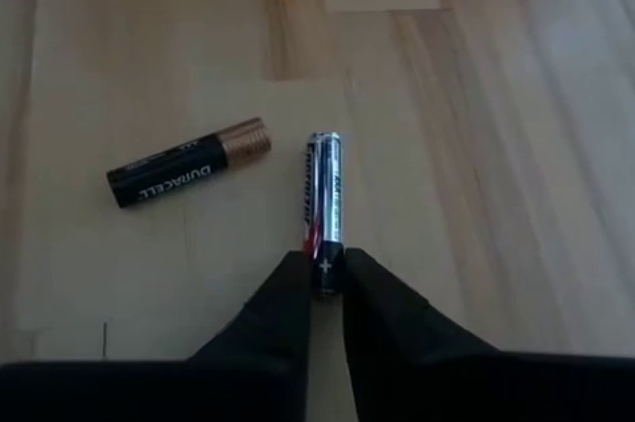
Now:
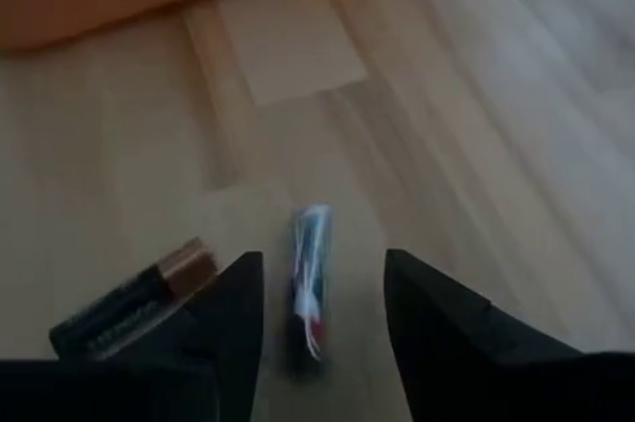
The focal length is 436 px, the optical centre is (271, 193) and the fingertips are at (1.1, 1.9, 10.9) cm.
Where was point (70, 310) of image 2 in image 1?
[126, 159]
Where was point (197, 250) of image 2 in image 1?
[258, 130]
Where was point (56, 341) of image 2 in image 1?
[114, 183]
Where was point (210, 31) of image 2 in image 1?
out of view
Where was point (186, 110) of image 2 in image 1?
[257, 4]
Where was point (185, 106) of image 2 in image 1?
out of view
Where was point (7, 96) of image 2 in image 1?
out of view
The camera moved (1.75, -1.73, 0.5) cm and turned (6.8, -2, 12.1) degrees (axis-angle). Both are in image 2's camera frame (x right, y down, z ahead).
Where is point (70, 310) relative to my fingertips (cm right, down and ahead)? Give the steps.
Match in image 1: (126, 159)
Lens distortion: small
Without the rotation = (126, 159) rotated by (-6.8, 2, -12.1) degrees = (144, 240)
Disparity in x = 144 - 70 = 74 px
Pixels from centre = 144 - 271 = -127 px
Depth = (focal length × move right - pixels from centre × move ahead) / disparity = (436 × 1.75 - (-127) × 0.5) / 74 = (763 - (-63.5)) / 74 = 826.5 / 74 = 11.2 cm
Right of the camera = (x - centre x) × depth / focal length = (70 - 271) × 11.2 / 436 = -5.2 cm
Down from the camera = (y - centre y) × depth / focal length = (310 - 193) × 11.2 / 436 = 3.0 cm
Offset = (right, down, depth) - fingertips = (-5.2, 3.0, 11.2) - (1.1, 1.9, 10.9) = (-6.3, 1.1, 0.3) cm
Is that point where the fingertips would close? no
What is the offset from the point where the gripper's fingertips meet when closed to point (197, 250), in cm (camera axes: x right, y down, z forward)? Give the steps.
Match in image 1: (258, 130)
Lens distortion: small
Without the rotation = (258, 130) rotated by (-6.8, 2, -12.1) degrees = (266, 184)
Disparity in x = 266 - 197 = 69 px
Pixels from centre = 266 - 271 = -5 px
Depth = (focal length × move right - pixels from centre × move ahead) / disparity = (436 × 1.75 - (-5) × 0.5) / 69 = (763 - (-2.5)) / 69 = 765.5 / 69 = 11.1 cm
Right of the camera = (x - centre x) × depth / focal length = (197 - 271) × 11.1 / 436 = -1.9 cm
Down from the camera = (y - centre y) × depth / focal length = (250 - 193) × 11.1 / 436 = 1.5 cm
Offset = (right, down, depth) - fingertips = (-1.9, 1.5, 11.1) - (1.1, 1.9, 10.9) = (-3.0, -0.4, 0.2) cm
Is that point where the fingertips would close? maybe
